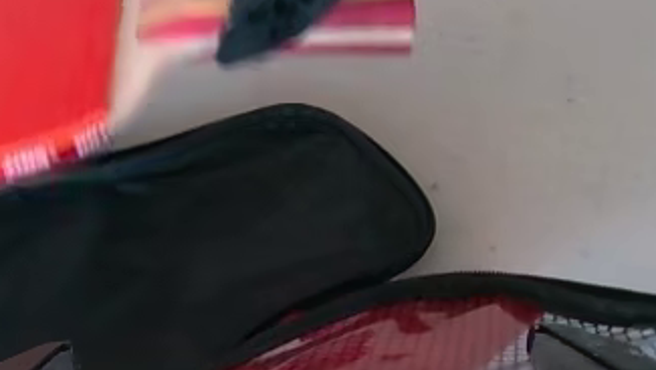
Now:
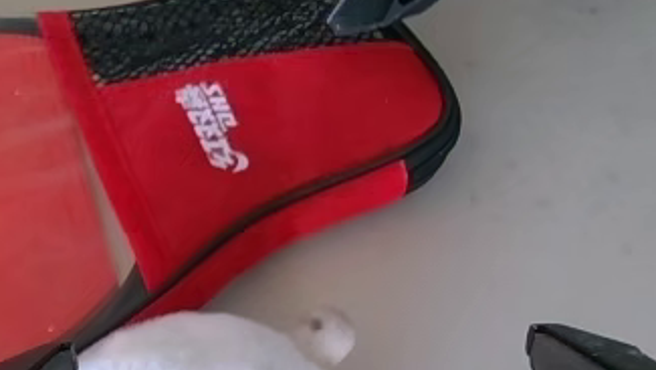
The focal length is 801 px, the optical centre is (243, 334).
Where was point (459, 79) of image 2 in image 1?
[445, 180]
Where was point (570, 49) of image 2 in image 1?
[551, 141]
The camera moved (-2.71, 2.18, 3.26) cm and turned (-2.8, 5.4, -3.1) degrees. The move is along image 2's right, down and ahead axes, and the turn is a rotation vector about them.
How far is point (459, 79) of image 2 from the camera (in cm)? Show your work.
In image 1: (445, 180)
Lens distortion: small
Without the rotation = (445, 180) rotated by (2.8, -5.4, 3.1) degrees = (377, 151)
Shift in x = 377 − 459 = -82 px
Pixels from centre = 377 − 243 = 134 px
Depth = (focal length × move right − pixels from centre × move ahead) / shift = (801 × (-2.71) − 134 × 3.26) / (-82) = (-2170.71 − 436.84) / (-82) = -2607.55 / (-82) = 31.8 cm
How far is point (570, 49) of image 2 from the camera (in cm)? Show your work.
In image 1: (551, 141)
Lens distortion: small
Without the rotation = (551, 141) rotated by (2.8, -5.4, 3.1) degrees = (481, 121)
Shift in x = 481 − 570 = -89 px
Pixels from centre = 481 − 243 = 238 px
Depth = (focal length × move right − pixels from centre × move ahead) / shift = (801 × (-2.71) − 238 × 3.26) / (-89) = (-2170.71 − 775.88) / (-89) = -2946.59 / (-89) = 33.1 cm
